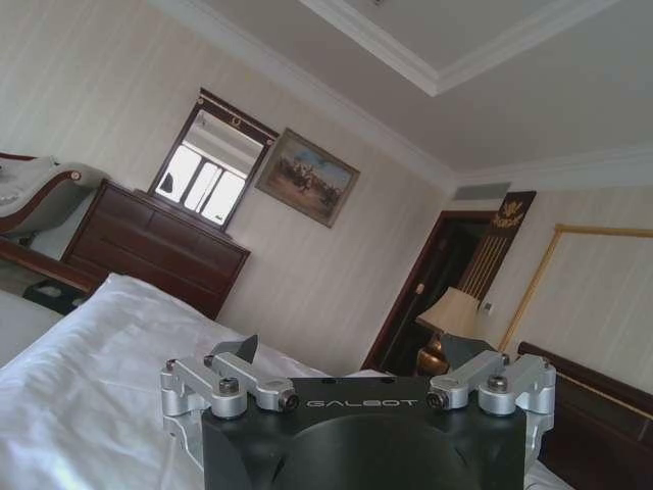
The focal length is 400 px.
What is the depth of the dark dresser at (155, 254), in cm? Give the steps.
Physical size ~ 111.8 cm
Edges: (83, 218), (229, 291)
Size in the image = sqrt((229 - 83)**2 + (291 - 218)**2) = 163 px
Depth = focal length * physical size / size in the image = 400 * 111.8 / 163 = 274.4 cm
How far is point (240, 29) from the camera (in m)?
3.281
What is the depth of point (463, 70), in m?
2.532
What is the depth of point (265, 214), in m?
3.580
